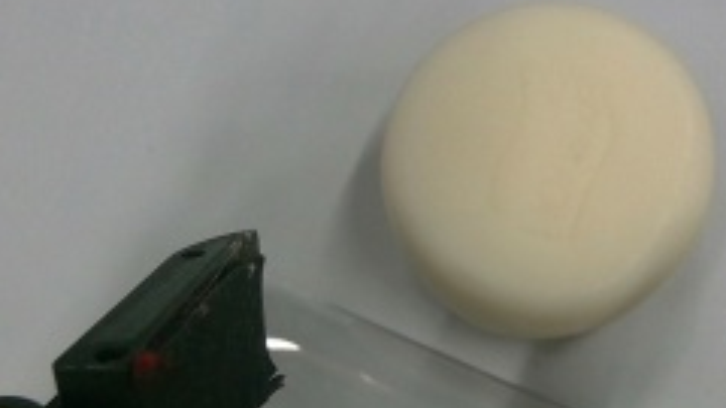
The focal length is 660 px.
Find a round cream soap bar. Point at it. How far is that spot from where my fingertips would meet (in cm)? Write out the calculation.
Where the fingertips would meet: pixel (504, 291), depth ~ 11.2 cm
Round cream soap bar: pixel (549, 140), depth ~ 12.3 cm
Forward = object depth - fingertip depth = 12.3 - 11.2 = 1.1 cm
Right of the fingertips ~ 0.9 cm
Down from the fingertips ~ -2.8 cm
Distance = sqrt(forward**2 + right**2 + down**2) = sqrt(1.1**2 + 0.9**2 + (-2.8)**2) = 3.1 cm
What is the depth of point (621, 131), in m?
0.122
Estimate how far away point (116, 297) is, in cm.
16.6
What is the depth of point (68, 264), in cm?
16.9
